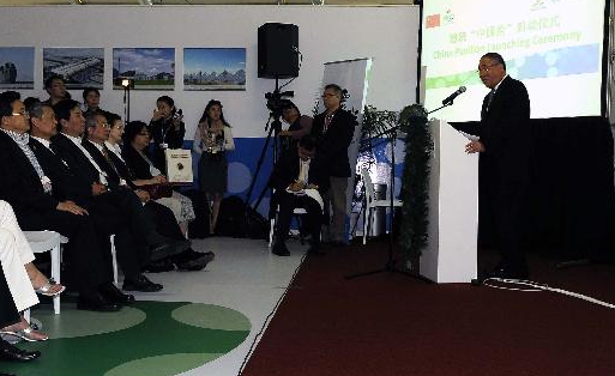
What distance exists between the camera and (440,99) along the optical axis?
7.12 m

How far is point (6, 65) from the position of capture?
30.6ft

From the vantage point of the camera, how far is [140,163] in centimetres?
694

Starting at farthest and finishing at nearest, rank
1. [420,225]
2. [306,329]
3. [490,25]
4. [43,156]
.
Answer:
[490,25], [420,225], [43,156], [306,329]

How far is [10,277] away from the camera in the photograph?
11.2 feet

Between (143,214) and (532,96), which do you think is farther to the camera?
(532,96)

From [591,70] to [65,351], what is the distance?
14.1ft

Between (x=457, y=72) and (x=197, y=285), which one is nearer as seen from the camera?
(x=197, y=285)

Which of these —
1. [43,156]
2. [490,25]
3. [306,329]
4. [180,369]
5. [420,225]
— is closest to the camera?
[180,369]

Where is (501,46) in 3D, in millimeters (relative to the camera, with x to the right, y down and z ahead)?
(1615, -1182, 6597)

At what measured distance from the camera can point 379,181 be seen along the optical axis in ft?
28.6

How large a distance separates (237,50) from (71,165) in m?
4.53

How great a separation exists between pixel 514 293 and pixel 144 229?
2.36 metres

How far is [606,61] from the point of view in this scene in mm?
5810

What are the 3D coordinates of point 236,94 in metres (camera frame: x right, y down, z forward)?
(-0.82, -1.09, 9.24)

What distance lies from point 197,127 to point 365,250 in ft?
8.88

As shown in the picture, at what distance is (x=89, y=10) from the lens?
927 centimetres

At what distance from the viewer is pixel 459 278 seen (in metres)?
5.39

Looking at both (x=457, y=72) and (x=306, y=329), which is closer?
(x=306, y=329)

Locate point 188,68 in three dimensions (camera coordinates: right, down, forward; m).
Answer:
(-1.36, -1.38, 9.21)

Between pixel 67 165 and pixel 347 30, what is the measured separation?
4.97 m

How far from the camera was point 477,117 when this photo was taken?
6.87 meters

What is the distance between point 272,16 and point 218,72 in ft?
2.96
